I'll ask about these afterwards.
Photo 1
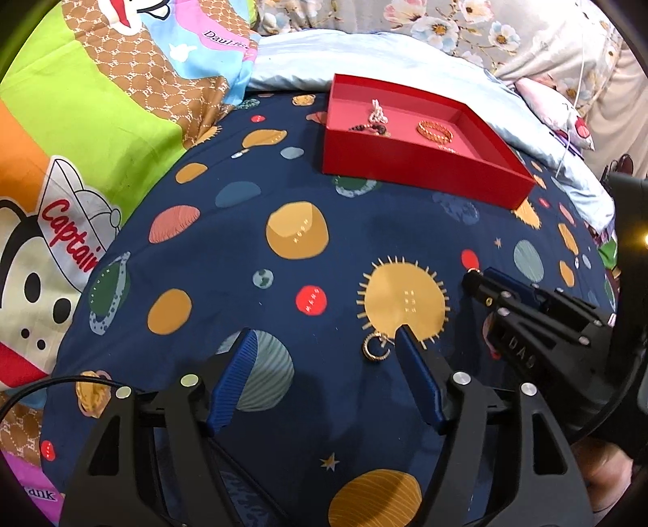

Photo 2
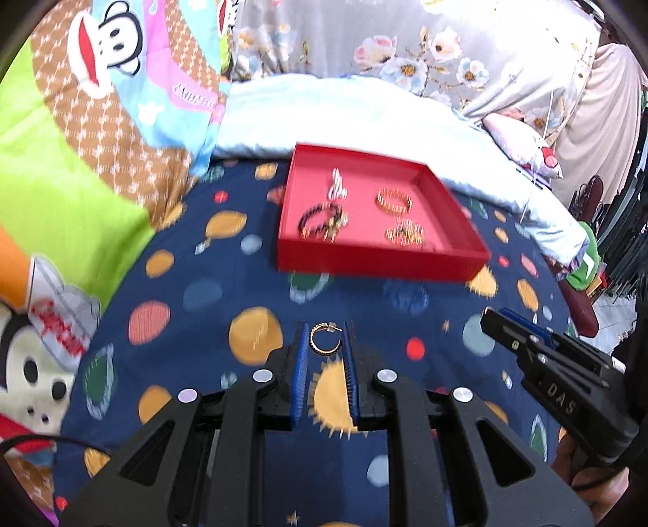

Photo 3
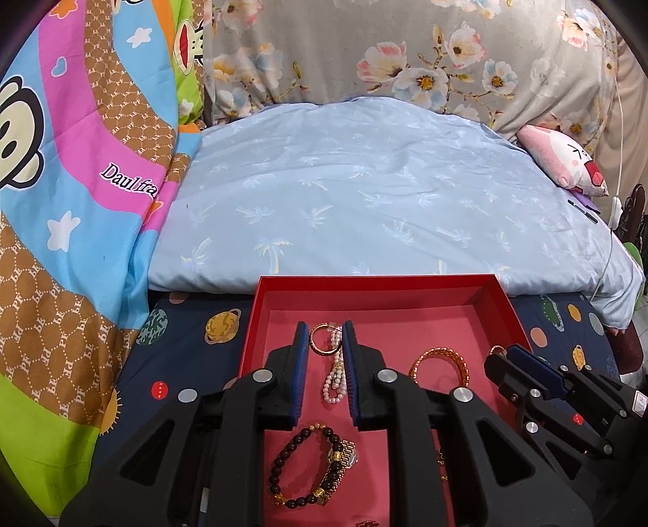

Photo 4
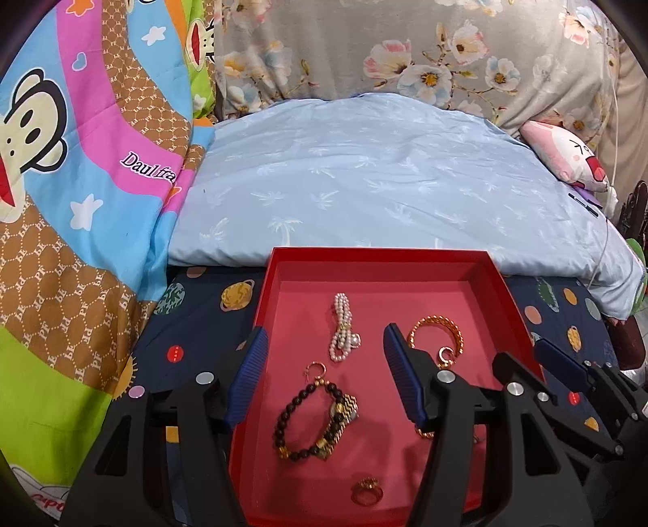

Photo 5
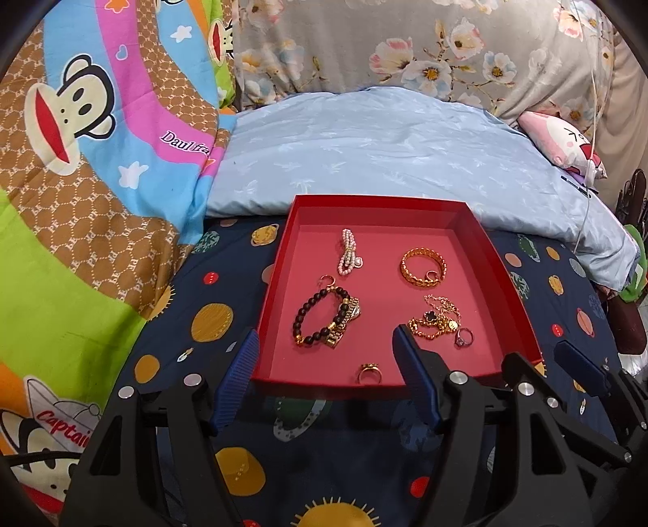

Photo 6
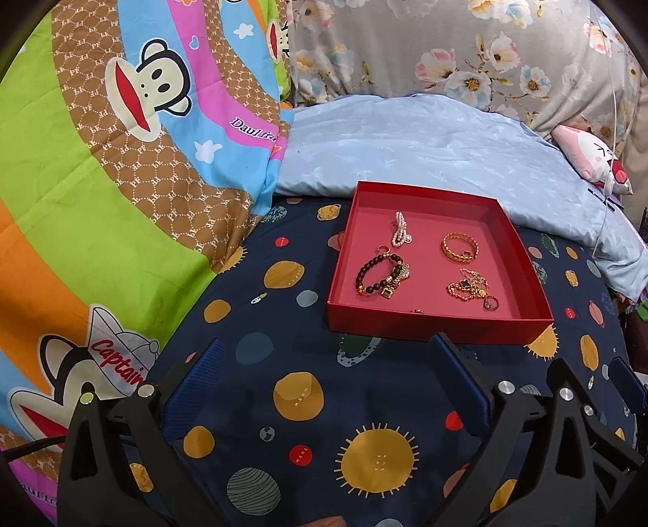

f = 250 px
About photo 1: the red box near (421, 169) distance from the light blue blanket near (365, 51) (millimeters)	677
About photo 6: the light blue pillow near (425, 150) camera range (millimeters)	507
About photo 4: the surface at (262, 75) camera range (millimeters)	729
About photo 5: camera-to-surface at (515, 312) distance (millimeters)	188
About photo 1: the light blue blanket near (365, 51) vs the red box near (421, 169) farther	light blue blanket
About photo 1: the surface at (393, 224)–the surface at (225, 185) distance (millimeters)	154
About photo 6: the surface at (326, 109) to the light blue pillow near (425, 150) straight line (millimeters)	467
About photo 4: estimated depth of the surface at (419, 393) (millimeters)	69
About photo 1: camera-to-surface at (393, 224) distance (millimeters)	198
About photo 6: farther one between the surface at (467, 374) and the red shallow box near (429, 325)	red shallow box near (429, 325)
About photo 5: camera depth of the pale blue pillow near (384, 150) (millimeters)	464
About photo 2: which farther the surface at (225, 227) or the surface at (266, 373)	surface at (225, 227)
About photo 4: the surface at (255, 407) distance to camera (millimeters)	165
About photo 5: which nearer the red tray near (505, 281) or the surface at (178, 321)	red tray near (505, 281)
